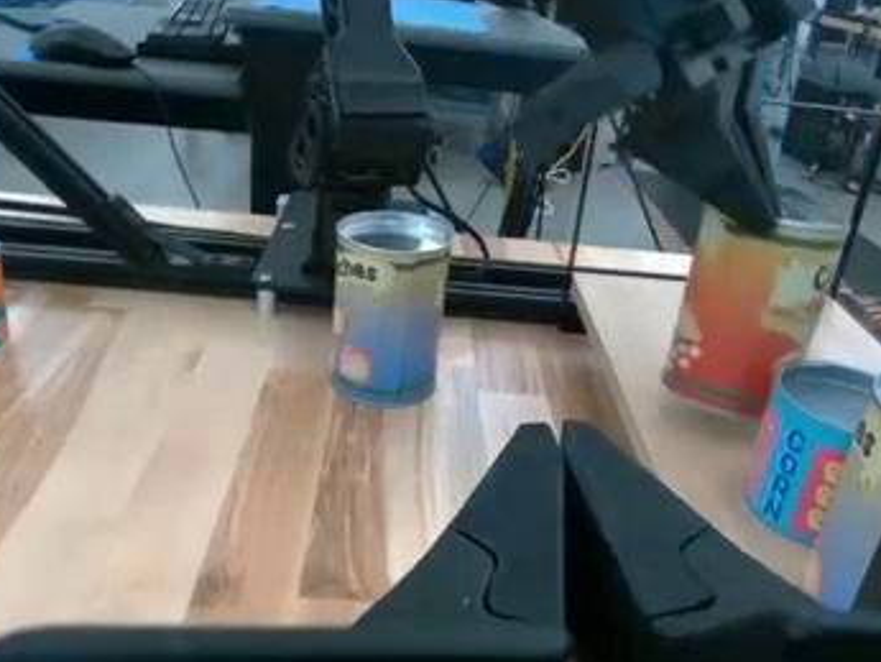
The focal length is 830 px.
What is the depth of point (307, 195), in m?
0.76
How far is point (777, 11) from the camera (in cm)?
35.5
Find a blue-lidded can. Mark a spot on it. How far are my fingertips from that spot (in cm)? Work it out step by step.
Where the fingertips would meet: pixel (544, 465), depth ~ 10.9 cm
Blue-lidded can: pixel (820, 392), depth ~ 35.5 cm
Ahead = object depth - fingertip depth = 35.5 - 10.9 = 24.6 cm
Right of the fingertips ~ 14.3 cm
Down from the fingertips ~ 1.1 cm
Distance = sqrt(ahead**2 + right**2 + down**2) = sqrt(24.6**2 + 14.3**2 + 1.1**2) = 28.5 cm
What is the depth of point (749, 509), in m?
0.37
